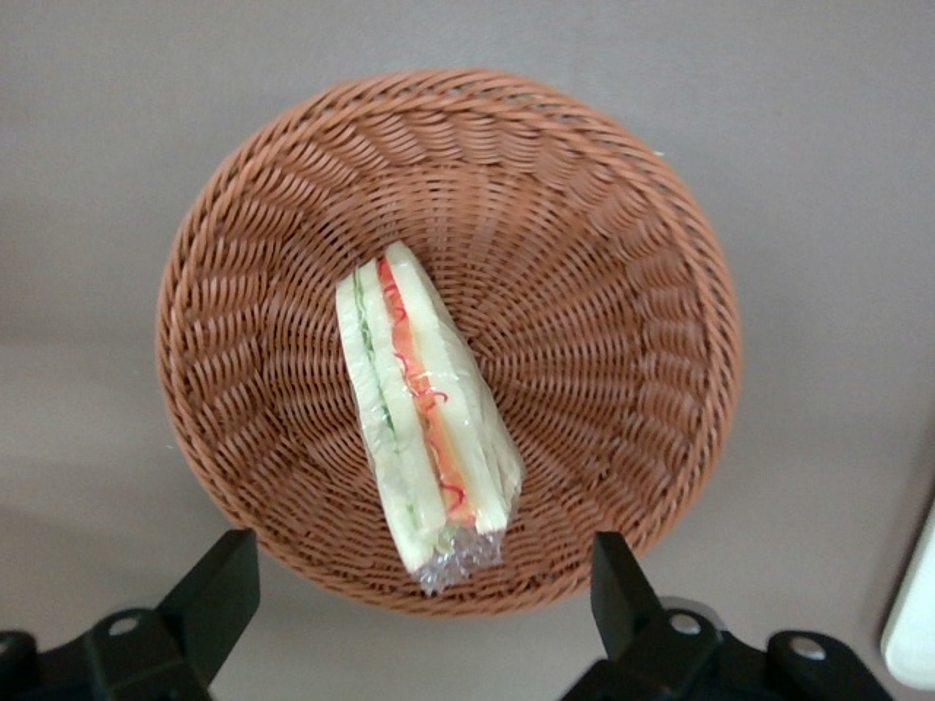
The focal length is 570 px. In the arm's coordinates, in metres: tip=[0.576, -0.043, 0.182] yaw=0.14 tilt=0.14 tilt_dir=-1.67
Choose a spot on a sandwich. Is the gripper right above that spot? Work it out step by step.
Sandwich: at (421, 424)
Spot straight below the gripper: (448, 423)
Gap right in the picture ≈ -0.011 m
Gap up in the picture ≈ -0.001 m
Picture right, in the arm's axes = (cos(yaw), sin(yaw)) = (cos(0.14), sin(0.14)) = (0.990, 0.140)
Picture up, in the arm's axes = (-sin(yaw), cos(yaw)) = (-0.140, 0.990)
Move = gap right · picture right + gap up · picture up = -0.011 · (0.990, 0.140) + (-0.001) · (-0.140, 0.990) = (-0.011, -0.003) m
Target = tip + move = (0.576, -0.043) + (-0.011, -0.003) = (0.565, -0.046) m
Distance to move = √((-0.011)² + (-0.003)²) = 0.011 m
Lined up (within 0.02 m)? 0.011 < 0.02, so yes
